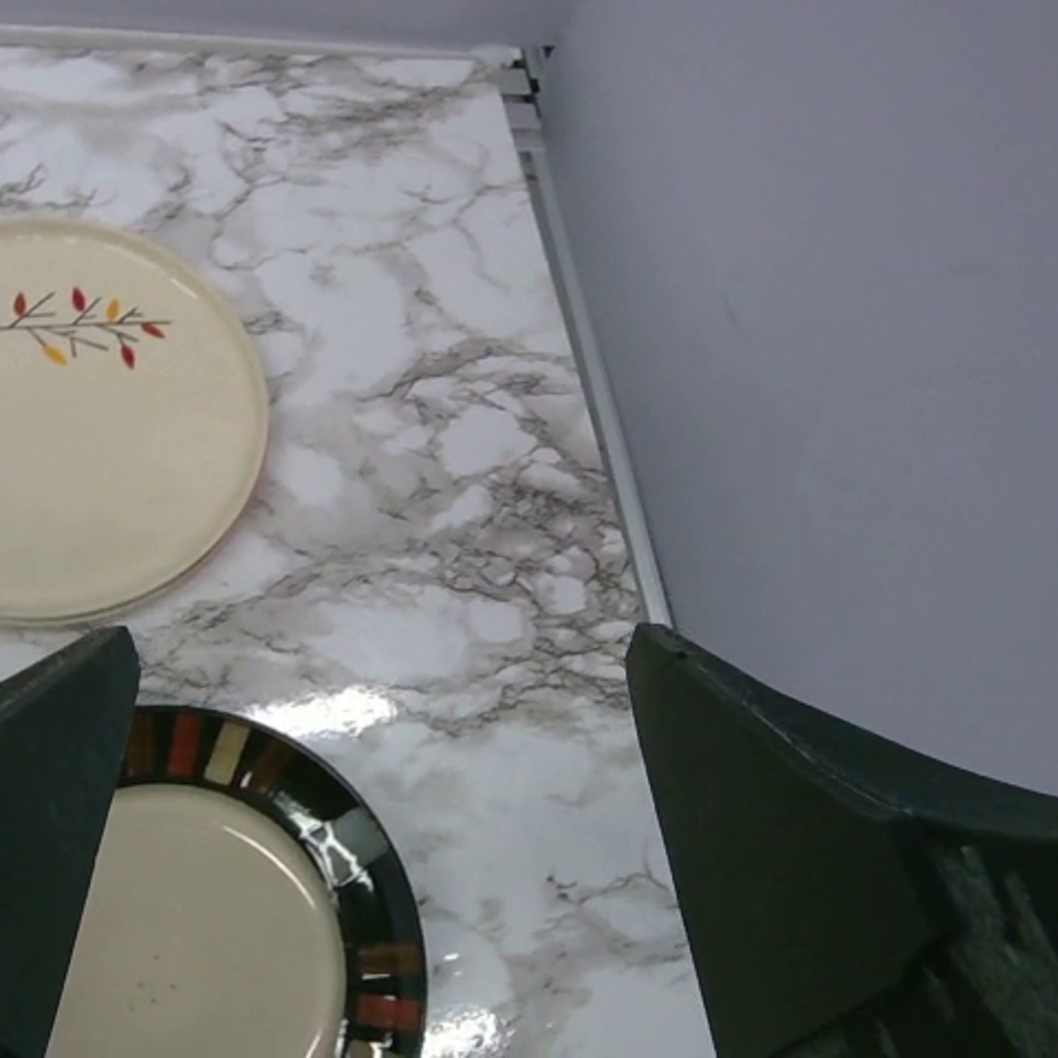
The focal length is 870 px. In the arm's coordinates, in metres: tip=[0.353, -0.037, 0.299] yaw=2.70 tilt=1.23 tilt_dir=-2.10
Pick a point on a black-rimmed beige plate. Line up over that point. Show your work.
Black-rimmed beige plate: pixel (247, 931)
Spot straight below the gripper: (273, 771)
Offset right in the image ≈ -0.007 m
Offset up in the image ≈ -0.064 m
Image right, in the arm's axes = (cos(yaw), sin(yaw)) = (cos(2.70), sin(2.70)) = (-0.904, 0.427)
Image up, in the arm's axes = (-sin(yaw), cos(yaw)) = (-0.427, -0.904)
Move = offset right × image right + offset up × image up = -0.007 × (-0.904, 0.427) + (-0.064) × (-0.427, -0.904) = (0.034, 0.055) m
New position = tip + move = (0.353, -0.037) + (0.034, 0.055) = (0.387, 0.018) m
Length of the move = √(0.034² + 0.055²) = 0.065 m
Lined up before moving (within 0.02 m)? 0.065 ≥ 0.02, so no
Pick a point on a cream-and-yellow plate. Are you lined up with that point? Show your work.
Cream-and-yellow plate: pixel (34, 402)
Spot straight below the gripper: (273, 771)
Offset right in the image ≈ -0.122 m
Offset up in the image ≈ 0.174 m
Image right, in the arm's axes = (cos(yaw), sin(yaw)) = (cos(2.70), sin(2.70)) = (-0.904, 0.427)
Image up, in the arm's axes = (-sin(yaw), cos(yaw)) = (-0.427, -0.904)
Move = offset right × image right + offset up × image up = -0.122 × (-0.904, 0.427) + 0.174 × (-0.427, -0.904) = (0.036, -0.209) m
New position = tip + move = (0.353, -0.037) + (0.036, -0.209) = (0.389, -0.246) m
Length of the move = √(0.036² + (-0.209)²) = 0.212 m
Lined up (within 0.02 m)? 0.212 ≥ 0.02, so no
